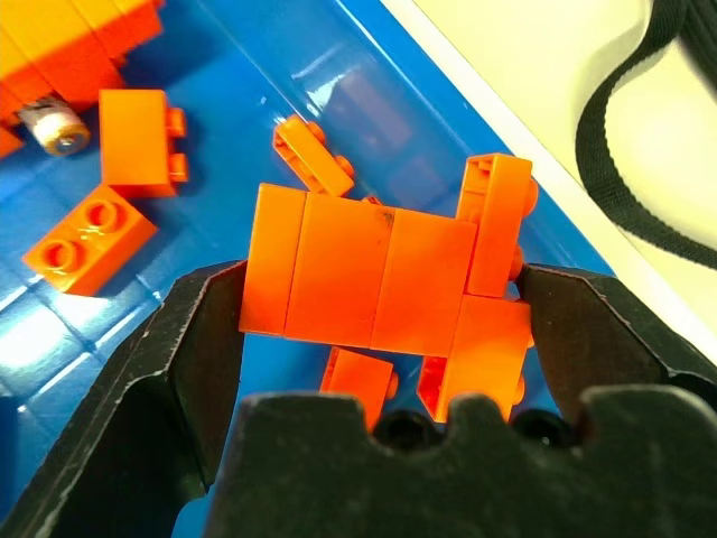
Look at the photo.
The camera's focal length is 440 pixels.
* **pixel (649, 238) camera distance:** 18.3 cm
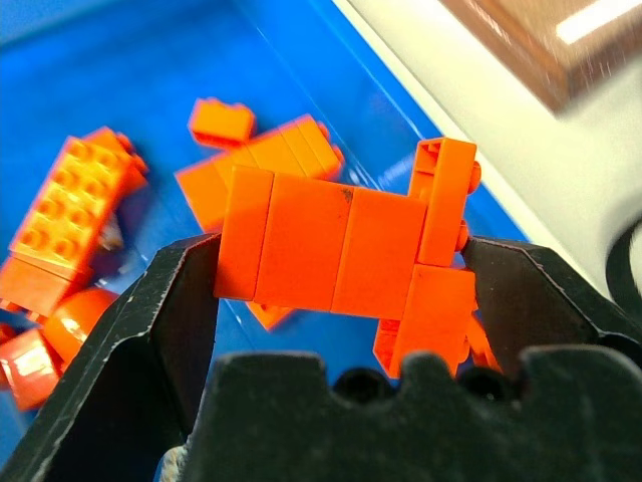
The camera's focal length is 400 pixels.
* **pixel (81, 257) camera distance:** 16.4 cm
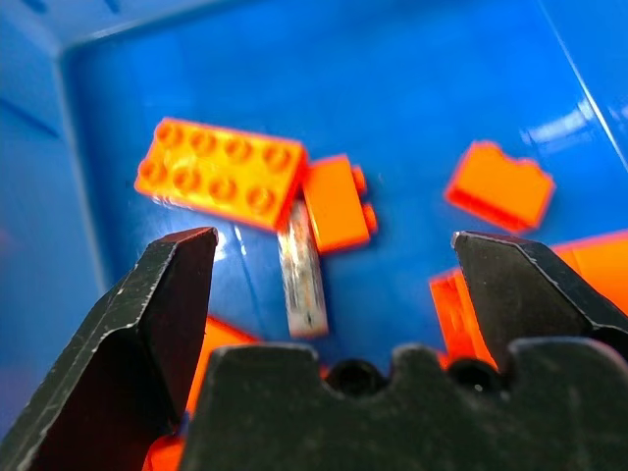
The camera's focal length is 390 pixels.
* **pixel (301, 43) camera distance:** 16.3 cm
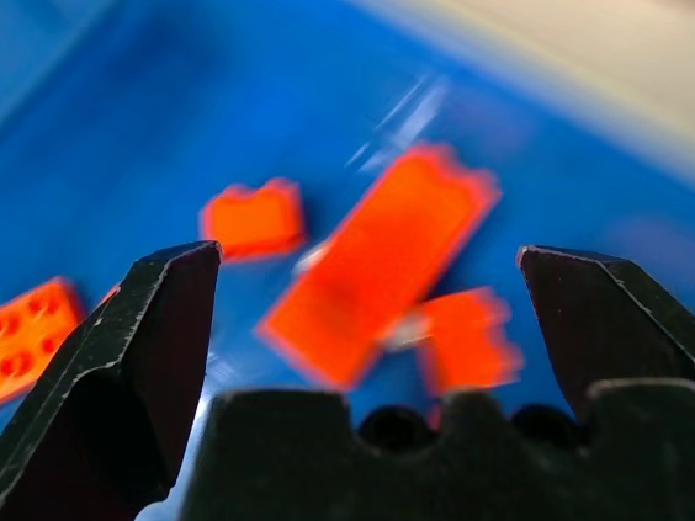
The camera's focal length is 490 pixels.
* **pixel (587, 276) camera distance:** 8.0 cm
